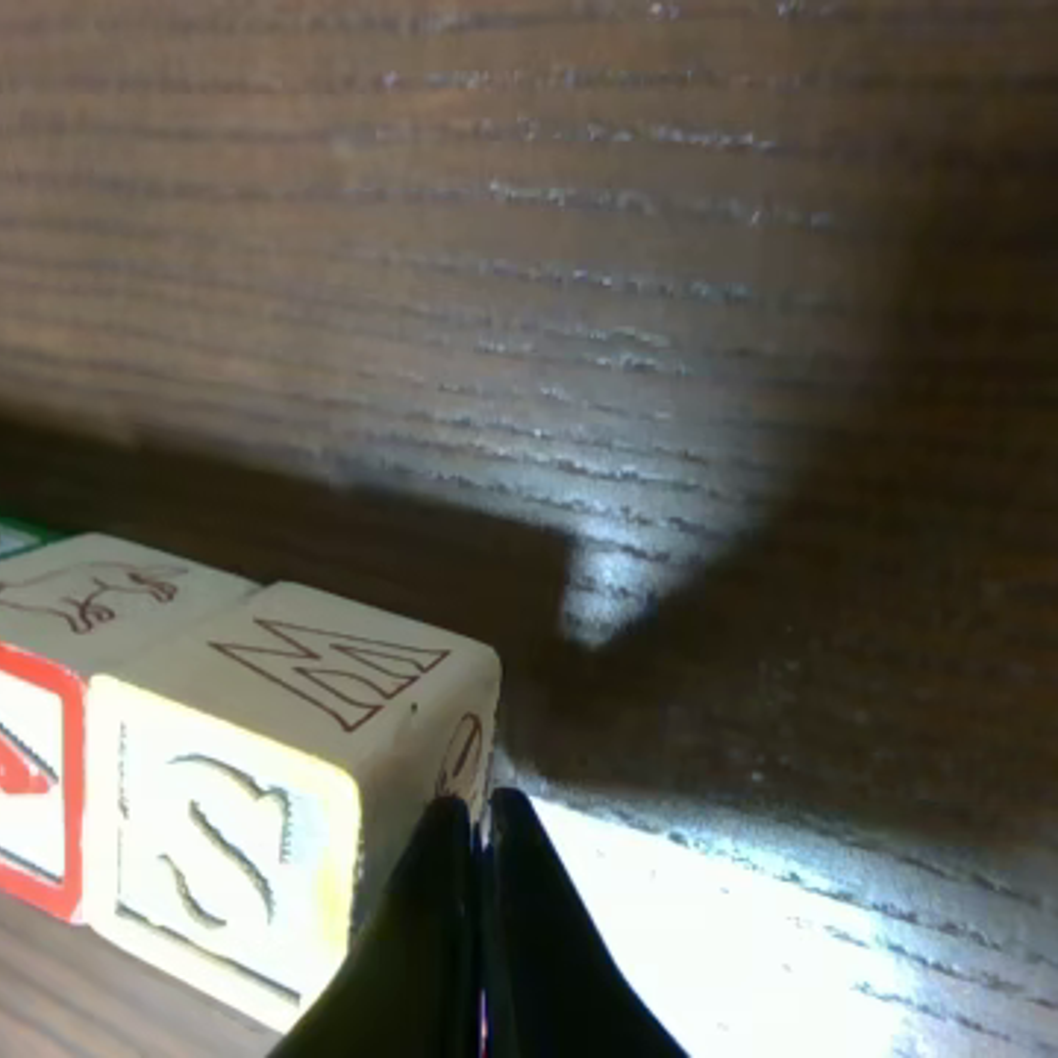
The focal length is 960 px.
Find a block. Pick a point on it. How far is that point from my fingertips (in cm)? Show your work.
Where the fingertips would meet: at (459, 875), depth ~ 9.5 cm
Block: at (298, 721), depth ~ 8.5 cm
Forward = object depth - fingertip depth = 8.5 - 9.5 = -1.0 cm
Right of the fingertips ~ -1.4 cm
Down from the fingertips ~ -1.7 cm
Total distance = sqrt(forward**2 + right**2 + down**2) = sqrt((-1.0)**2 + (-1.4)**2 + (-1.7)**2) = 2.4 cm
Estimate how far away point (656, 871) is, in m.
0.102
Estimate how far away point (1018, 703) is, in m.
0.083
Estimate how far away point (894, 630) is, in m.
0.086
